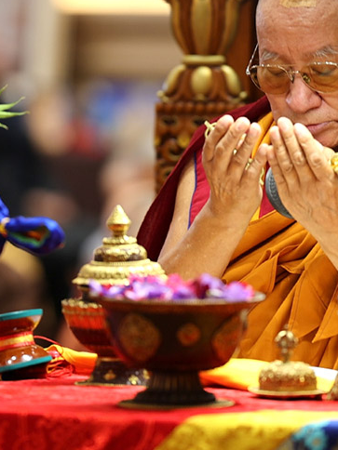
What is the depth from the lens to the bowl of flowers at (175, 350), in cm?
327.5
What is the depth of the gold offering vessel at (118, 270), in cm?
342.6
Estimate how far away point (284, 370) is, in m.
3.367
